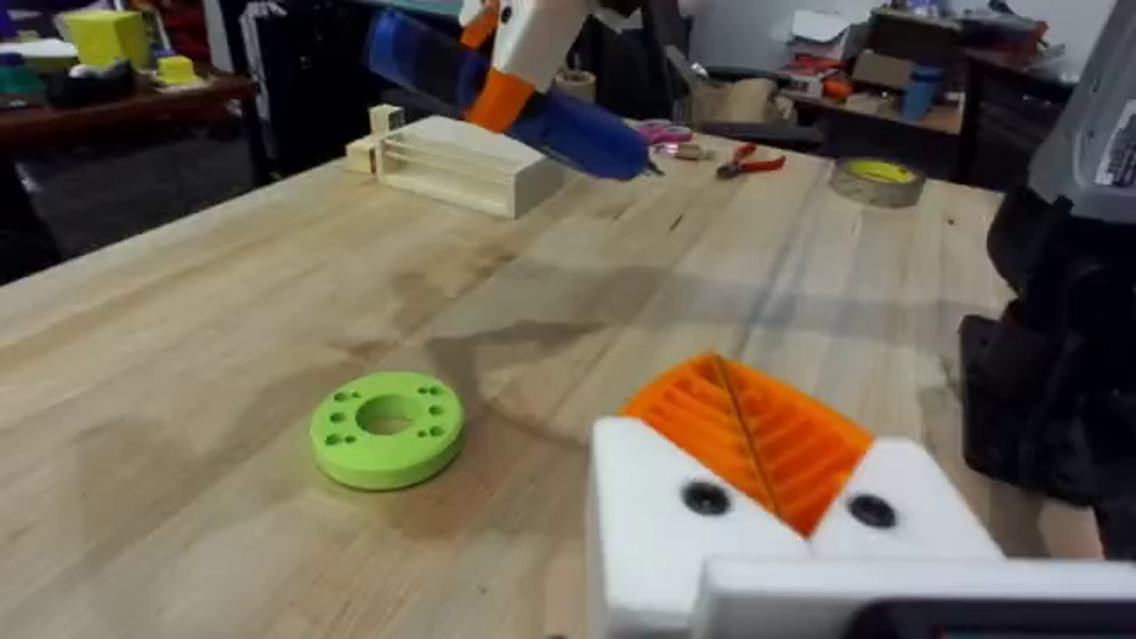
- the lime-green disc seen at (384, 432) grip opening: 8.5 cm
